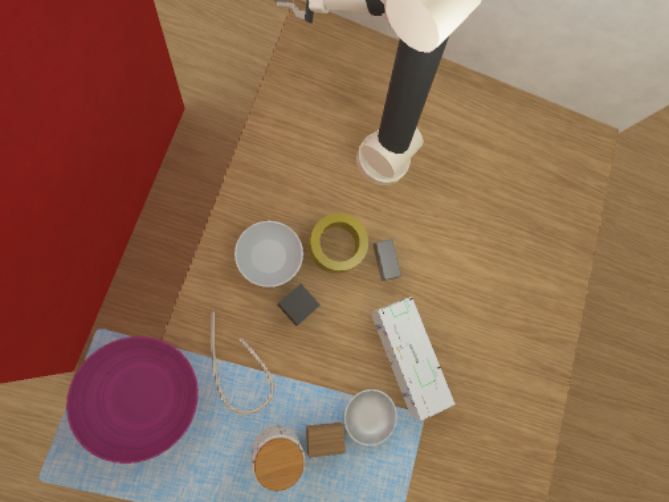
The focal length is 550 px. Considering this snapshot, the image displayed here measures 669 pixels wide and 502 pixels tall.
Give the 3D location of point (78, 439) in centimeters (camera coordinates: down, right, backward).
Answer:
(29.5, -39.9, -91.9)

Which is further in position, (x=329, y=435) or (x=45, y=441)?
(x=45, y=441)

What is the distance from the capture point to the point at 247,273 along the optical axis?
3.378ft

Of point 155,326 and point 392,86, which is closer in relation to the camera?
point 392,86

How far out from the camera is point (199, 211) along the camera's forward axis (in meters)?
1.99

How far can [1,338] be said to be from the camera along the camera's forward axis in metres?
1.26

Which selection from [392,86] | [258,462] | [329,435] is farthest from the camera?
[329,435]

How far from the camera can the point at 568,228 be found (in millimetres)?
1165

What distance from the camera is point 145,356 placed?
99.4 centimetres

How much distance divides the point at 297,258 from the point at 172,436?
0.37 m

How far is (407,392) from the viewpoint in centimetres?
101.1

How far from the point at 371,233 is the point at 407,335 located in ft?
0.72

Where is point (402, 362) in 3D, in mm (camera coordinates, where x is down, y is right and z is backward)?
(201, 124, -995)

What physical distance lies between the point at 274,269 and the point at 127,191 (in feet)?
2.89

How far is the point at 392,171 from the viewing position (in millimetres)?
1013

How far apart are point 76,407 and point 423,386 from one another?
579 millimetres

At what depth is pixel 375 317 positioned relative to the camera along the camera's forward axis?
1.04 meters

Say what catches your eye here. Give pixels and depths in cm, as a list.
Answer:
- bowl (370, 417): 103.8 cm
- cube (298, 305): 100.5 cm
